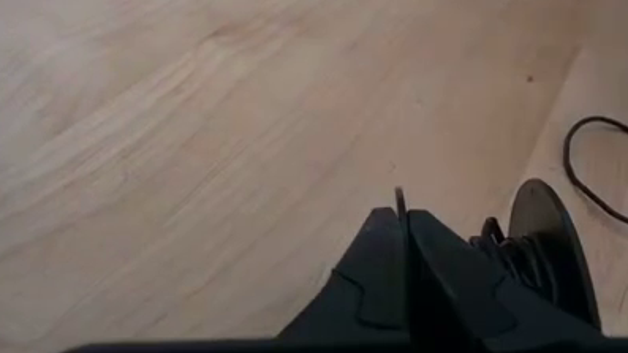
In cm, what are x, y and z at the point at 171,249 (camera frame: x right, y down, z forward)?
(-4.0, 2.0, 15.1)

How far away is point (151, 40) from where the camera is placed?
0.19 metres

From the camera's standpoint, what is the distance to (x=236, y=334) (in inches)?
5.61

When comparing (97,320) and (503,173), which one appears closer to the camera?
(97,320)

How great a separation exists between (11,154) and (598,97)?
0.813 feet

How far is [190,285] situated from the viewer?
14.7 cm

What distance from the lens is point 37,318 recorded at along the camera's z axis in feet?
0.44

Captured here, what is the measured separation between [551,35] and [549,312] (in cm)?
23.9

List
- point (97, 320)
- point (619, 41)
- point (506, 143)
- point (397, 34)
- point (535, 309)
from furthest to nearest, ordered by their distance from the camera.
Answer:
point (619, 41) > point (397, 34) > point (506, 143) > point (97, 320) > point (535, 309)

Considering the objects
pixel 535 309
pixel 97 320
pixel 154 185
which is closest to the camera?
pixel 535 309

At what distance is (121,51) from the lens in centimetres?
18.4

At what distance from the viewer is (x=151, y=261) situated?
14.7 centimetres

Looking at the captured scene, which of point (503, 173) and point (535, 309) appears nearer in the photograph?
point (535, 309)

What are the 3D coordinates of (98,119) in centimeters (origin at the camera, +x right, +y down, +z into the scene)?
(-6.7, -1.8, 16.8)

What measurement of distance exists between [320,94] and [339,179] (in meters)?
0.04

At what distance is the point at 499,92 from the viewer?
0.22 meters

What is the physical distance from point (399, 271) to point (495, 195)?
0.13 meters

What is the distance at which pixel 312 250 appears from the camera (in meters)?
0.16

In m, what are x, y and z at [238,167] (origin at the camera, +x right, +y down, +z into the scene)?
(-0.024, -0.003, 0.171)

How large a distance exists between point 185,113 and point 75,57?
4.2 centimetres

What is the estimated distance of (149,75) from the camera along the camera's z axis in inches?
7.15

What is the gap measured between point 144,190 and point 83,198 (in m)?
0.02

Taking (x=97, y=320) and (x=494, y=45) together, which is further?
(x=494, y=45)
